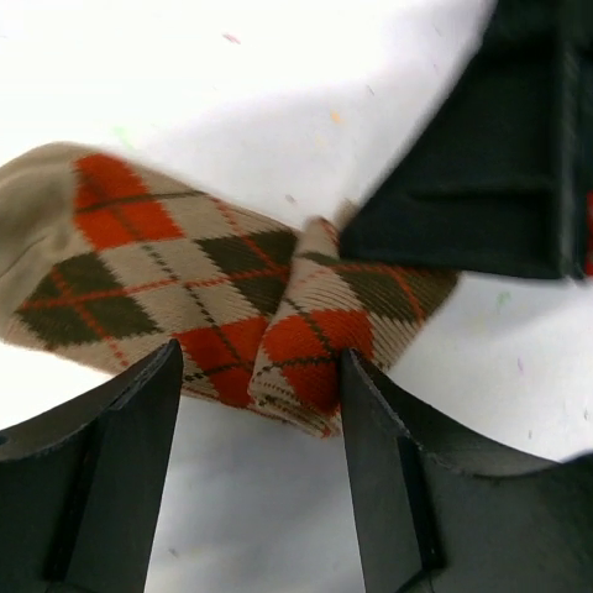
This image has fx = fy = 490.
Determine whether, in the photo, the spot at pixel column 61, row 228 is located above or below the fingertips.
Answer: Above
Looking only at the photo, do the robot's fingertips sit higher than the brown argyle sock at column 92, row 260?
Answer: No
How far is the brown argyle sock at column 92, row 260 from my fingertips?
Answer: Roughly 7.4 cm
